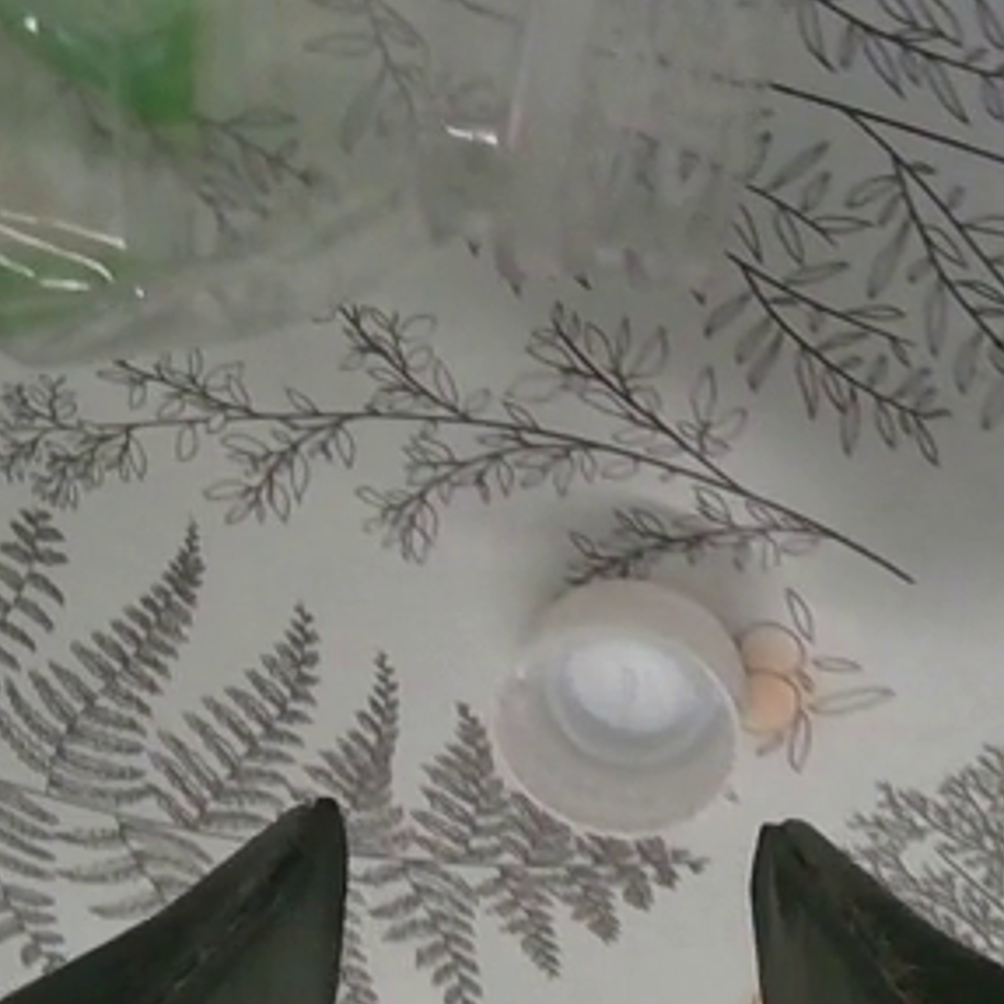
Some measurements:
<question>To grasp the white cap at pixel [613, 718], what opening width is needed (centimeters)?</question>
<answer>3.0 centimeters</answer>
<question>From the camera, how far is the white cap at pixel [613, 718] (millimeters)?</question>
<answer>175 millimeters</answer>
